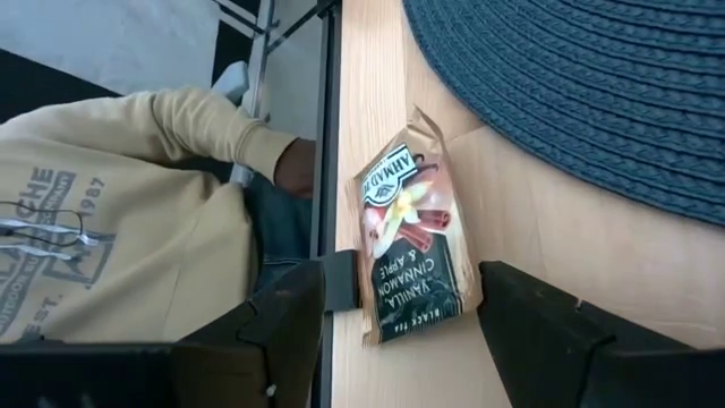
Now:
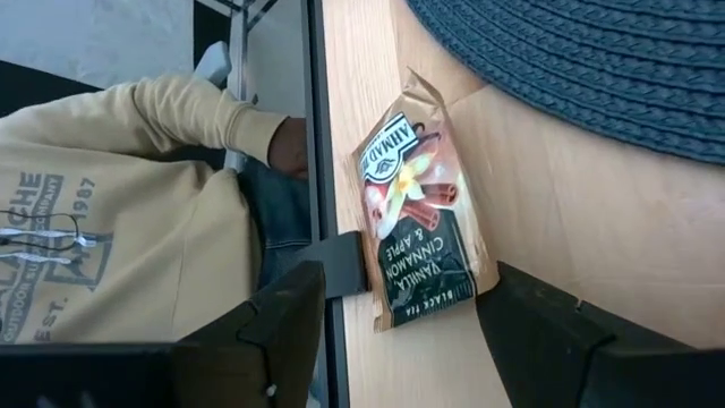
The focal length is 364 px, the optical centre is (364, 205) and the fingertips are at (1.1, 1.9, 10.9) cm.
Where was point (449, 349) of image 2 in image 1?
[432, 365]
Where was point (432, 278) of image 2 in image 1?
[421, 296]
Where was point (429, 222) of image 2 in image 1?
[423, 244]
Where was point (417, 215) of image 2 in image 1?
[411, 238]
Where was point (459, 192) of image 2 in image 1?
[451, 218]
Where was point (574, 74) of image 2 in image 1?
[561, 123]
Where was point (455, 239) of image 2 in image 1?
[445, 261]
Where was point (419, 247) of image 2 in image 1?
[411, 267]
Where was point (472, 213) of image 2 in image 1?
[463, 239]
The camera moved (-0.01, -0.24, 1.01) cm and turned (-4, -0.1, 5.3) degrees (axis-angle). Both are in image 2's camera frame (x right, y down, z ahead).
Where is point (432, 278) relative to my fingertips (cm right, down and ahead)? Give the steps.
Match in image 1: (421, 296)
Lens distortion: small
Corrected for the turn = (421, 296) rotated by (4, 0.1, -5.3) degrees = (428, 264)
Parallax in y = 264 − 278 = -14 px
Pixels from centre = 264 − 205 = 59 px
Depth = (focal length × move down − pixels from centre × move ahead) / parallax = (364 × (-0.24) − 59 × 1.01) / (-14) = (-87.36 − 59.59) / (-14) = -146.95 / (-14) = 10.5 cm
Right of the camera = (x − centre x) × depth / focal length = (432 − 364) × 10.5 / 364 = 2.0 cm
Down from the camera = (y − centre y) × depth / focal length = (278 − 205) × 10.5 / 364 = 2.1 cm
From the fingertips = (right, down, depth) − fingertips = (2.0, 2.1, 10.5) − (1.1, 1.9, 10.9) = (0.9, 0.2, -0.4) cm
Would closing now pinch that exact spot? yes
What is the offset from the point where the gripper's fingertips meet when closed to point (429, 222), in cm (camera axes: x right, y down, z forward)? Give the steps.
Match in image 1: (423, 244)
Lens distortion: small
Corrected for the turn = (423, 244) rotated by (4, 0.1, -5.3) degrees = (426, 213)
Parallax in y = 213 − 222 = -9 px, too small to triangulate
Depth ≈ 10.8 cm
Right of the camera = (x − centre x) × depth / focal length = (429 − 364) × 10.8 / 364 = 1.9 cm
Down from the camera = (y − centre y) × depth / focal length = (222 − 205) × 10.8 / 364 = 0.5 cm
From the fingertips = (right, down, depth) − fingertips = (1.9, 0.5, 10.8) − (1.1, 1.9, 10.9) = (0.8, -1.4, -0.1) cm
Would closing now pinch that exact spot? maybe
